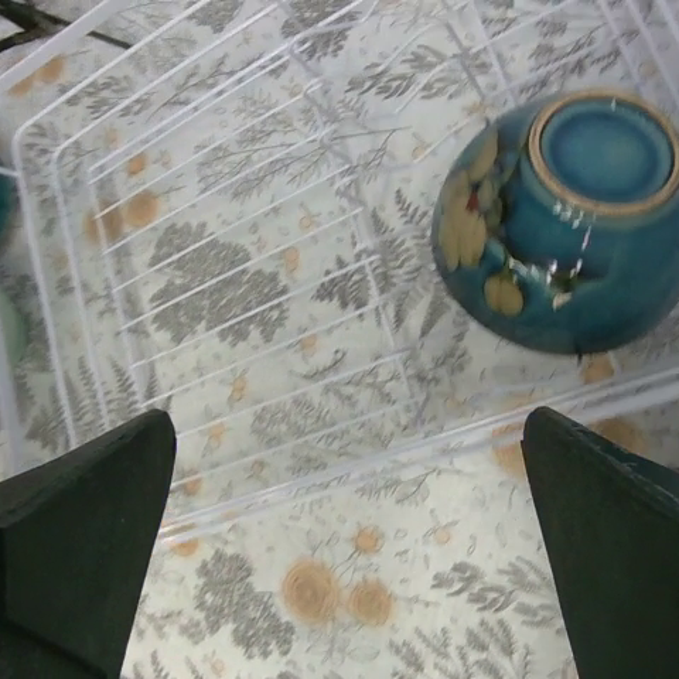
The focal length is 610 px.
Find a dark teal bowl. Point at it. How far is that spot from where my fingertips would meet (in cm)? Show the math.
Where the fingertips would meet: pixel (347, 422), depth ≈ 14.9 cm
Dark teal bowl: pixel (572, 204), depth ≈ 23.0 cm
Forward = object depth - fingertip depth = 23.0 - 14.9 = 8.1 cm
Right of the fingertips ≈ 8.4 cm
Down from the fingertips ≈ -7.2 cm
Straight-line distance = √(forward² + right² + down²) = √(8.1² + 8.4² + (-7.2)²) = 13.7 cm
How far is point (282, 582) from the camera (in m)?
0.402
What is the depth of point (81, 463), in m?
0.105
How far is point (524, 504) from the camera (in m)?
0.345
